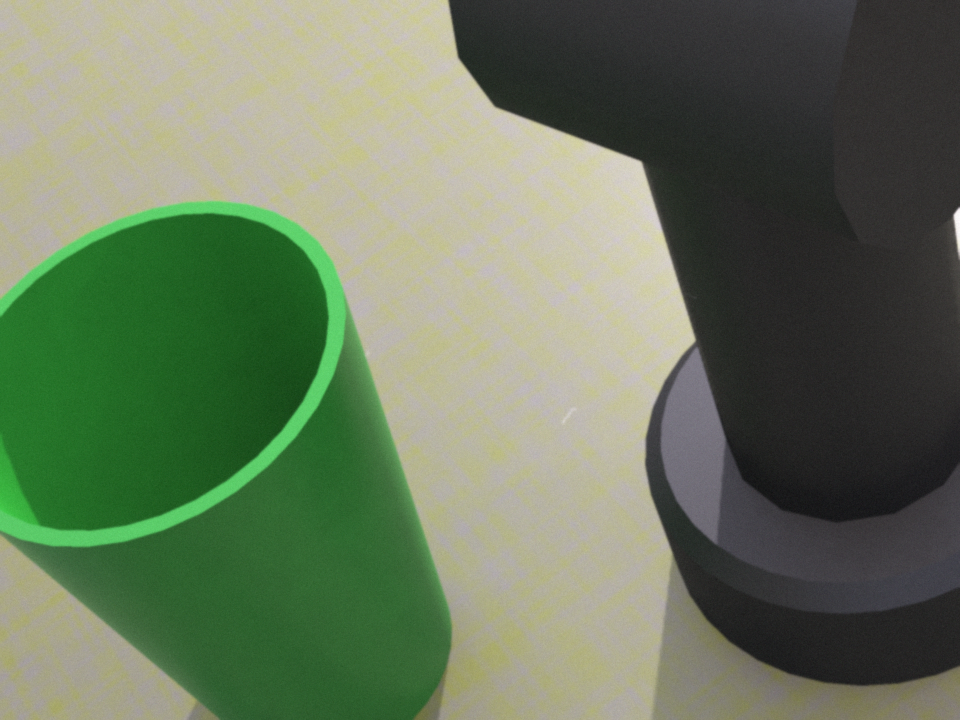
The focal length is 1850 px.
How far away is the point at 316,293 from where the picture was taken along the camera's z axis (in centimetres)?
33.5

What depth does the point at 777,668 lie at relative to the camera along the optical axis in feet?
1.176

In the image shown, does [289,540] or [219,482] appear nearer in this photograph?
[289,540]

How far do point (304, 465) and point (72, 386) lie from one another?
7.0 cm

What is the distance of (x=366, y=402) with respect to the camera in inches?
12.77

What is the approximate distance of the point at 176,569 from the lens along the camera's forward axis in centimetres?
30.6

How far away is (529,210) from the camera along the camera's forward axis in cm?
46.1

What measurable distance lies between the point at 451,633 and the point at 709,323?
111mm

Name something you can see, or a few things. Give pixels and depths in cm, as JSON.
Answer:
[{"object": "cup", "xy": [176, 411], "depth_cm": 37.2}]

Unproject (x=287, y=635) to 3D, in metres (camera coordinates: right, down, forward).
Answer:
(-0.035, 0.049, 0.333)

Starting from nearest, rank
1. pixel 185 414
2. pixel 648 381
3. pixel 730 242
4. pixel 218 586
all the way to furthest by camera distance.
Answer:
pixel 730 242
pixel 218 586
pixel 185 414
pixel 648 381

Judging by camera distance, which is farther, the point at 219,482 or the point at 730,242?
the point at 219,482

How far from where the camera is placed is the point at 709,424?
1.184ft

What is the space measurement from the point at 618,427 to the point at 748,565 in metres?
0.078

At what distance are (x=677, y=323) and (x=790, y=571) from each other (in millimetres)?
102

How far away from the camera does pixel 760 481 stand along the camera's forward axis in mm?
343

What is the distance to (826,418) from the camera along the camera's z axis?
315mm

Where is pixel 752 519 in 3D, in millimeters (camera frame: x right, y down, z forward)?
(51, 30, 345)
